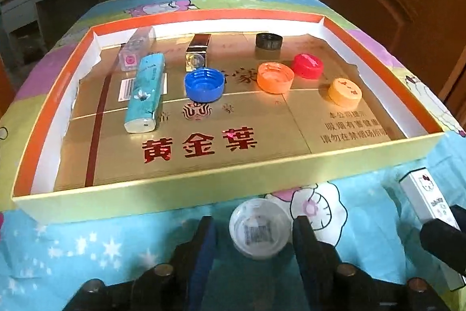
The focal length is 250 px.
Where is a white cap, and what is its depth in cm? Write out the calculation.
Pixel: (259, 225)
Edge pixels: (235, 208), (282, 248)
Span in the image = √((282 - 235)² + (248 - 208)²) = 62 px
Real span ≈ 3.2 cm
Depth = focal length × real span / span in the image = 250 × 3.2 / 62 = 12.9 cm
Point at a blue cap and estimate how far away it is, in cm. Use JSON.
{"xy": [204, 82], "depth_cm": 18.2}
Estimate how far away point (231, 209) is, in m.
0.134
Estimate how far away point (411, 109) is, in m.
0.189
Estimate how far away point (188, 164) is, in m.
0.148
